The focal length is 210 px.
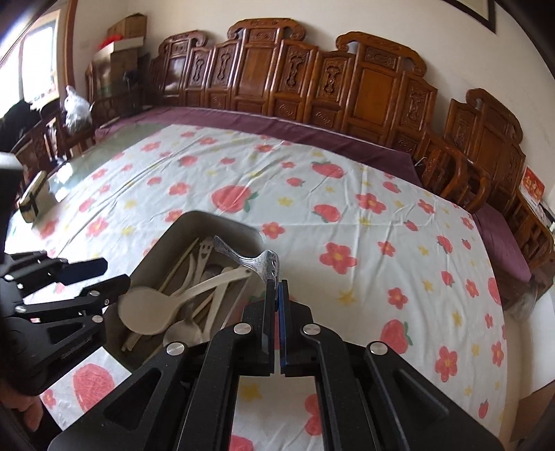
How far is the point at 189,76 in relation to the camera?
1.146 metres

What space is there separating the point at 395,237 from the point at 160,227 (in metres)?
0.412

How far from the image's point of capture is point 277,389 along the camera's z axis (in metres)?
0.179

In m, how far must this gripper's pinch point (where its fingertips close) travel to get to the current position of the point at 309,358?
0.063

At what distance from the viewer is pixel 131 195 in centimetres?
36.5

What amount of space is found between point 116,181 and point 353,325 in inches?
21.92

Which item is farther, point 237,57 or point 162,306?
point 237,57

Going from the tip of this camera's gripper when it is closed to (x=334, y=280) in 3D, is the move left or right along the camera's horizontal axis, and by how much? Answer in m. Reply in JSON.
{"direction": "right", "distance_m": 0.078}

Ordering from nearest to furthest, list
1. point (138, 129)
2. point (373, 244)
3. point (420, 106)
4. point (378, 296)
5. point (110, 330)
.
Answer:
point (110, 330) → point (378, 296) → point (373, 244) → point (138, 129) → point (420, 106)

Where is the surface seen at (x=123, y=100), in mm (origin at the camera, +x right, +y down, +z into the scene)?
(-1197, -1045, 1099)

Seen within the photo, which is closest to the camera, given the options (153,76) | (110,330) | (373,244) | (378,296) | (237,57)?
(110,330)

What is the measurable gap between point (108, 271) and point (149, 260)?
110 mm

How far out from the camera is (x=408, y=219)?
1.293 feet

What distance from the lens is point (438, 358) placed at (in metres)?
0.196

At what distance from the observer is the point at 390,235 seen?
0.352 m

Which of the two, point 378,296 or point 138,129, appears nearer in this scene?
point 378,296

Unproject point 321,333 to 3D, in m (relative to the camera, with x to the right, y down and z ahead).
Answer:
(0.017, 0.039, 0.076)

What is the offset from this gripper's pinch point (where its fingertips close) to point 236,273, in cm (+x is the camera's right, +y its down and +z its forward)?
(-4.5, 0.8, 10.5)

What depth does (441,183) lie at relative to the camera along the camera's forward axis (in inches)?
23.85

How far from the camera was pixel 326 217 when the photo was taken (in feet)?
1.205

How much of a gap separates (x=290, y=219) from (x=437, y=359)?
325mm

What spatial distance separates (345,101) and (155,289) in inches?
46.87

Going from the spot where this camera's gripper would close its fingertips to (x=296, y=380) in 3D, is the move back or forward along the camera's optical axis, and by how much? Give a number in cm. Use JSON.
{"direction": "forward", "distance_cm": 5.8}

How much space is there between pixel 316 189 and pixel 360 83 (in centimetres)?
92.3

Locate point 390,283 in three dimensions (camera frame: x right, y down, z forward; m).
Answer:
(0.170, 0.074, 0.282)

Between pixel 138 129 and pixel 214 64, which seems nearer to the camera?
pixel 138 129

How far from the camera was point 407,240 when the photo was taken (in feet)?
1.149
